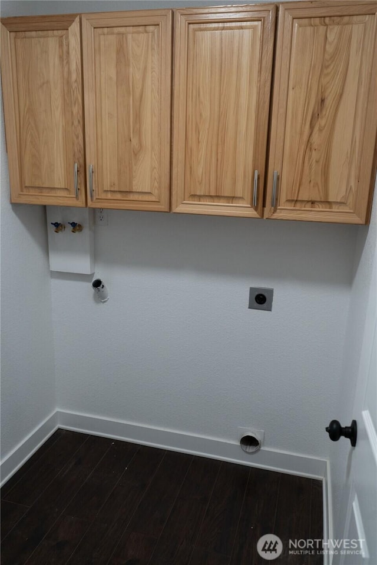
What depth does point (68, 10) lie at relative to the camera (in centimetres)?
214

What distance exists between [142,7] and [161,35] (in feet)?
1.53

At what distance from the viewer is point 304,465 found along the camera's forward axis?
2.33m

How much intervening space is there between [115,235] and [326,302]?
1095mm

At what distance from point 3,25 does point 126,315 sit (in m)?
1.43

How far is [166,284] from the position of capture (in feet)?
7.66

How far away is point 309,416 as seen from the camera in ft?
7.48

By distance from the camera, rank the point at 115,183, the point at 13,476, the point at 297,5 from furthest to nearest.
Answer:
the point at 13,476, the point at 115,183, the point at 297,5

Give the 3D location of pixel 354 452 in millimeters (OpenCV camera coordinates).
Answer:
(439, 448, 1198)

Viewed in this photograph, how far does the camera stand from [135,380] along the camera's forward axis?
2514 millimetres

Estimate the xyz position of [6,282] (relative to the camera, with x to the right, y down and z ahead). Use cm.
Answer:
(-86, 0, 213)

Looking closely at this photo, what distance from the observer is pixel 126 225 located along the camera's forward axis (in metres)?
2.31

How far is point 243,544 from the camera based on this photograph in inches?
76.1

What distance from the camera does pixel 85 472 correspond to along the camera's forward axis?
2.32 m

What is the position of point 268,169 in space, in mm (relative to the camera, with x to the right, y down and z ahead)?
(309, -433, 1743)

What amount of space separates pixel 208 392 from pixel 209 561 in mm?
786

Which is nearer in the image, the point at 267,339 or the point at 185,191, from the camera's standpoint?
the point at 185,191

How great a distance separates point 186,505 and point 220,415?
48cm

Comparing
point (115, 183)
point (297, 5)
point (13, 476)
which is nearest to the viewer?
point (297, 5)

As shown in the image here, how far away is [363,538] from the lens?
98 cm

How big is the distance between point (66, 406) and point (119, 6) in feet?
6.99

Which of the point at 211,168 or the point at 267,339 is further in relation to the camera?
the point at 267,339

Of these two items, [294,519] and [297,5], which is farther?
[294,519]
